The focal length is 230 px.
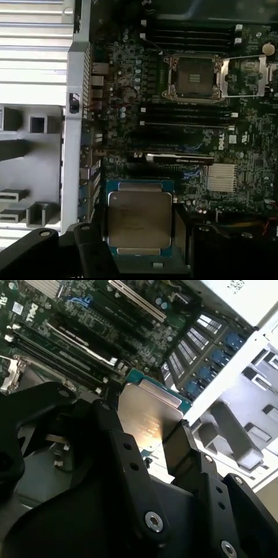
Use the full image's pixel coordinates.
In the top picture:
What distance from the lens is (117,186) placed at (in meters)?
0.157

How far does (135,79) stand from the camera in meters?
0.365

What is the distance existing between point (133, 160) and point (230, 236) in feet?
0.868

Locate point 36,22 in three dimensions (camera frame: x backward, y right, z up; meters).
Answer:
(-0.382, -0.176, 0.202)

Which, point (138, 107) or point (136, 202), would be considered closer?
point (136, 202)

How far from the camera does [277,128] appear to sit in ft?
1.281

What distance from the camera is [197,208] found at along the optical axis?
1.258 feet

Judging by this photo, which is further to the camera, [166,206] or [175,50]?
[175,50]

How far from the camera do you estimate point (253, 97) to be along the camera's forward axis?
1.266 ft

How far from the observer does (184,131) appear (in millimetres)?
379

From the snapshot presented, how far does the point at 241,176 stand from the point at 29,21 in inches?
17.51

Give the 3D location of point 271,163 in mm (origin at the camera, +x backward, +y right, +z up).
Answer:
(-391, 218, -41)

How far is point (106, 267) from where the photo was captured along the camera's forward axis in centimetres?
7.9

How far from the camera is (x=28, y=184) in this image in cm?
38.3

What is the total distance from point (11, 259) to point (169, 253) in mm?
105

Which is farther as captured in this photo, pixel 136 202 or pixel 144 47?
pixel 144 47

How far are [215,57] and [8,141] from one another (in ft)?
1.158
